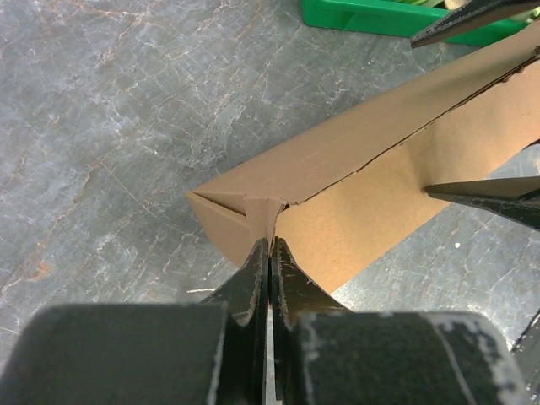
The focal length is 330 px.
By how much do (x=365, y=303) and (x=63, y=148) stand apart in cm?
36.3

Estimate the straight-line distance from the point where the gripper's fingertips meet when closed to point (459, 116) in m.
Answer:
0.163

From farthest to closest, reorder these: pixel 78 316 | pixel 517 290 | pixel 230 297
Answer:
pixel 517 290
pixel 230 297
pixel 78 316

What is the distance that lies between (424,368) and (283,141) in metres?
0.368

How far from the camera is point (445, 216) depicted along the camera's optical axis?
1.423ft

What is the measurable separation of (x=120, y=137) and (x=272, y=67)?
0.633ft

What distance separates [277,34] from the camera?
409 millimetres

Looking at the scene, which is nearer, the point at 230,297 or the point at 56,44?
the point at 230,297

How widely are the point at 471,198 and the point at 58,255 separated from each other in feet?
1.120

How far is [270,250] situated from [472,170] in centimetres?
17.7

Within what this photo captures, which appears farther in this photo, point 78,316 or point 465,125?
point 465,125

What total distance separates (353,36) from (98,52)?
31.4 centimetres

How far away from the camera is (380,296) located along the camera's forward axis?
0.390 m

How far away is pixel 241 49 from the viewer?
1.290 ft

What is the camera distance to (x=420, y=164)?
20.9 cm

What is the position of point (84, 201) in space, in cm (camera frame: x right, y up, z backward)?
(-18.7, 0.2, -32.2)

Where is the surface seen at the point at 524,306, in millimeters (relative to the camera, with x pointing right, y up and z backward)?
(339, -141, -445)

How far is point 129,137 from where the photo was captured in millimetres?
343

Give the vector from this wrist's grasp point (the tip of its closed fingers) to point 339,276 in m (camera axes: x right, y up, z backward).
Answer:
(0.039, -0.022, -0.040)

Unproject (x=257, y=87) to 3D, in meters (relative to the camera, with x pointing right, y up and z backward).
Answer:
(-0.021, 0.137, -0.391)

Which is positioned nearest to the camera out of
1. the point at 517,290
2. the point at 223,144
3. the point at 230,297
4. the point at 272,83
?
the point at 230,297

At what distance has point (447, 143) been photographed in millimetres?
217

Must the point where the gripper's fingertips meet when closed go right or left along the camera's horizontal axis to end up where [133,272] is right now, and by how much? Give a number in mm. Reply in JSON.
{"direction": "left", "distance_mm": 137}

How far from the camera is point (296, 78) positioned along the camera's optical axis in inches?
16.01

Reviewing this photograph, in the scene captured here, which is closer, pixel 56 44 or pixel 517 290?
pixel 56 44

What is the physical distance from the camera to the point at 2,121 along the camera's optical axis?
1.029ft

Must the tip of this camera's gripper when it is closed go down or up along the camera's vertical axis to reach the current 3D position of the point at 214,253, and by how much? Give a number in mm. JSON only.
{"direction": "down", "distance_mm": 33}
